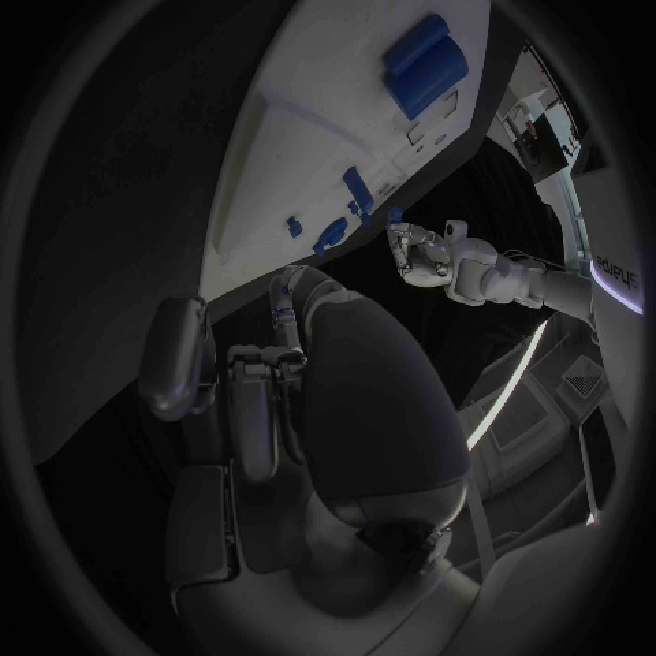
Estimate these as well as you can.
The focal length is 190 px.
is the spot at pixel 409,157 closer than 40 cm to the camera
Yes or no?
yes
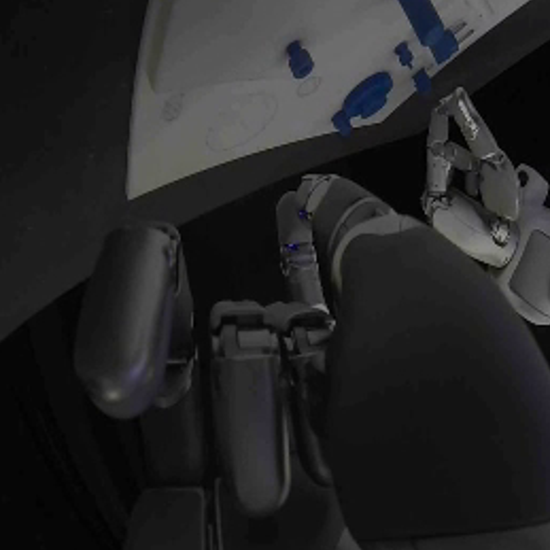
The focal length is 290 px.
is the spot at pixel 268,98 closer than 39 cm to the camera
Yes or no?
yes
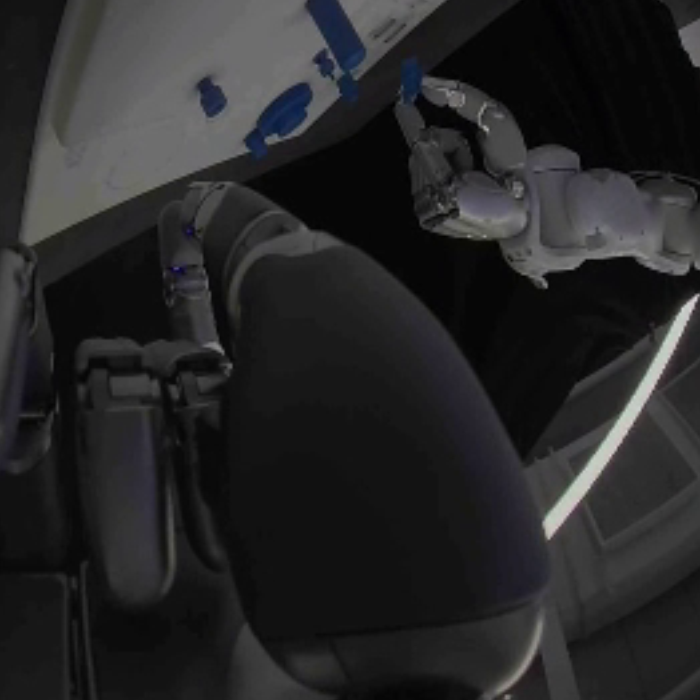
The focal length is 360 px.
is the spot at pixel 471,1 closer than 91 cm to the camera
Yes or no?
yes
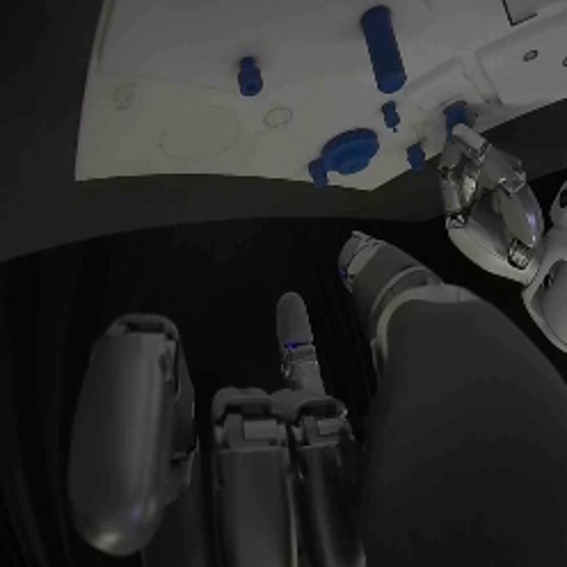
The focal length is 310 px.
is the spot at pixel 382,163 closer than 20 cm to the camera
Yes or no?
no
